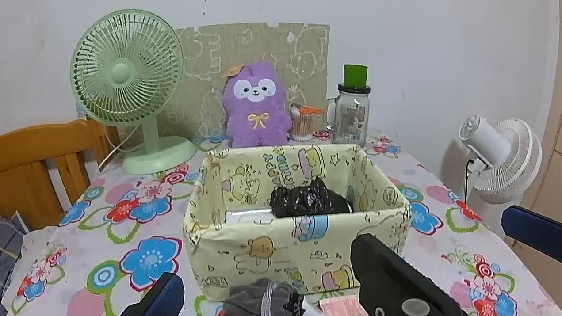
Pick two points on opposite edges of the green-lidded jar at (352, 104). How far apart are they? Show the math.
Actual size ≈ 7.8 cm
Edge pixels: (333, 102), (369, 106)
Size in pixels = √((369 − 333)² + (106 − 102)²) = 36 px
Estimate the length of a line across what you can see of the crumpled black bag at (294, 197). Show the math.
Actual size ≈ 8.6 cm
Edge pixels: (270, 200), (338, 194)
Size in pixels = √((338 − 270)² + (200 − 194)²) = 68 px
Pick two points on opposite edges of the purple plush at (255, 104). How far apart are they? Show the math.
Actual size ≈ 13.4 cm
Edge pixels: (224, 109), (285, 101)
Size in pixels = √((285 − 224)² + (109 − 101)²) = 62 px
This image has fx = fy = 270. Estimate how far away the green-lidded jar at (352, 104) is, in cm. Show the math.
Distance from the camera = focal length × actual size ÷ size in pixels = 270 × 7.8 ÷ 36 = 58.5 cm
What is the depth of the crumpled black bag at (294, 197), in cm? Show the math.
Distance from the camera = focal length × actual size ÷ size in pixels = 270 × 8.6 ÷ 68 = 34.1 cm
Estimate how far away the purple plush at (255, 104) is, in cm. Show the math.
Distance from the camera = focal length × actual size ÷ size in pixels = 270 × 13.4 ÷ 62 = 58.4 cm
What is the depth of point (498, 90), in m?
0.73
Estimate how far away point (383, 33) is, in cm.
59.9
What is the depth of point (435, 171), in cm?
86.0
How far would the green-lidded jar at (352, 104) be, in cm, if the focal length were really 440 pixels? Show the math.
Distance from the camera = focal length × actual size ÷ size in pixels = 440 × 7.8 ÷ 36 = 95.3 cm
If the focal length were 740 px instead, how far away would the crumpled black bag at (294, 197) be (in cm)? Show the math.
Distance from the camera = focal length × actual size ÷ size in pixels = 740 × 8.6 ÷ 68 = 93.6 cm
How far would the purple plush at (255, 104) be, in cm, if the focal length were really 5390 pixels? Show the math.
Distance from the camera = focal length × actual size ÷ size in pixels = 5390 × 13.4 ÷ 62 = 1164.9 cm
